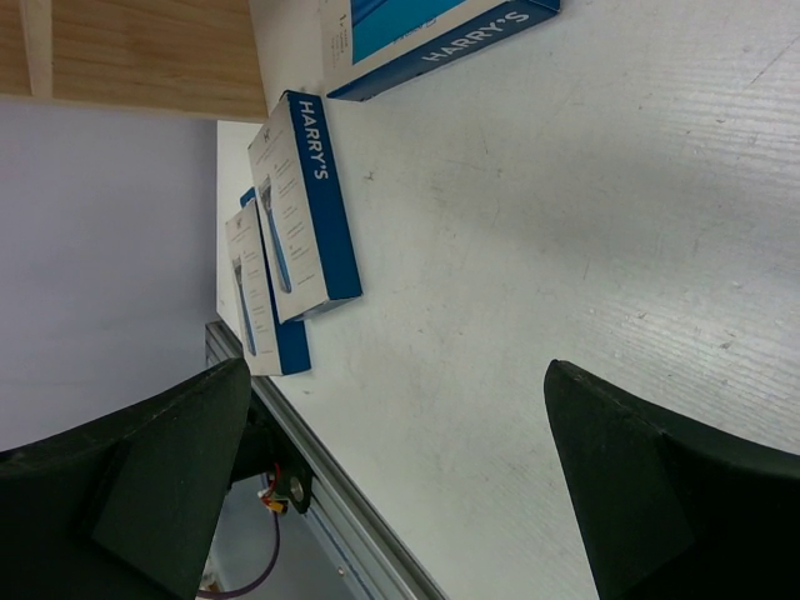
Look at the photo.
Report the distance the grey-and-blue boxes at (256, 294) lies ahead of the fingertips along the gripper's heading. Round it. -> 0.27 m ahead.
